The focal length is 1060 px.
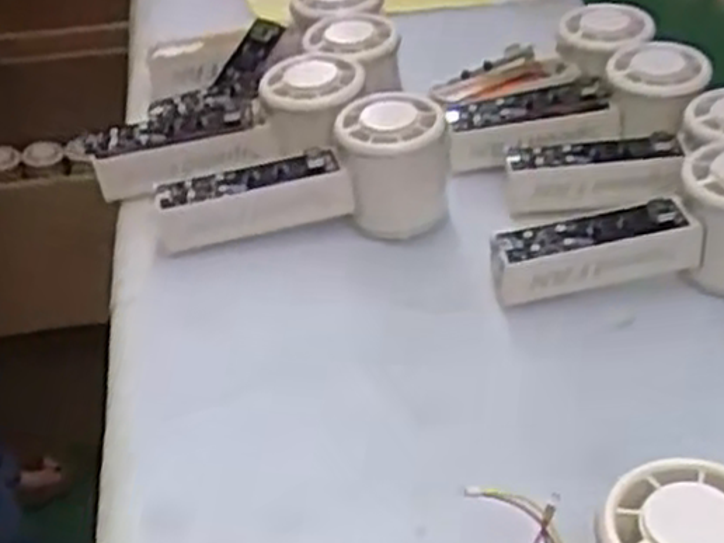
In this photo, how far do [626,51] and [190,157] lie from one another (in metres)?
0.263

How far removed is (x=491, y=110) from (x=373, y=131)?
9.8cm

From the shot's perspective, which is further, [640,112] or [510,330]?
[640,112]

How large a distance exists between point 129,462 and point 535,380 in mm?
185

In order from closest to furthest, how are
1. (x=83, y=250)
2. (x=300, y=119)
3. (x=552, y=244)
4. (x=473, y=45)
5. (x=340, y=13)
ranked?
(x=552, y=244)
(x=300, y=119)
(x=340, y=13)
(x=473, y=45)
(x=83, y=250)

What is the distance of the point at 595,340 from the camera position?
0.499 m

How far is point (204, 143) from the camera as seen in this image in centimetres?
56.7

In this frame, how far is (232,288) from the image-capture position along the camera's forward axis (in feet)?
1.738

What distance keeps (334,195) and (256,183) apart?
4.1cm

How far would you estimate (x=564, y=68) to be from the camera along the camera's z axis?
2.136 ft

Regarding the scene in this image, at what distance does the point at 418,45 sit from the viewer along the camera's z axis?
2.693ft

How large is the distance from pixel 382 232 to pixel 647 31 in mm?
228

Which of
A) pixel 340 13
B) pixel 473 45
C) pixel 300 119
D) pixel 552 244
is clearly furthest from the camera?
pixel 473 45

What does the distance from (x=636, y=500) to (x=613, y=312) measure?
0.178 meters

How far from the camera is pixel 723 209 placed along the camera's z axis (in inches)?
19.45

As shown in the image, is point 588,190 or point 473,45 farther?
point 473,45

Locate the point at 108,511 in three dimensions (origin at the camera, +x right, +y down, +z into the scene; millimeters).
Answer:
(-99, 94, 415)

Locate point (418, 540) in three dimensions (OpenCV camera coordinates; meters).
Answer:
(0.022, 0.103, 0.403)

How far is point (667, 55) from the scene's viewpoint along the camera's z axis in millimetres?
607

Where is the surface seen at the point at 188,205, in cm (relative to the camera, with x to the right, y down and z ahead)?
(-8.6, -3.3, 52.7)

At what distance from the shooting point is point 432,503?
0.419 meters

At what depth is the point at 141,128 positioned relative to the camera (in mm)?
579
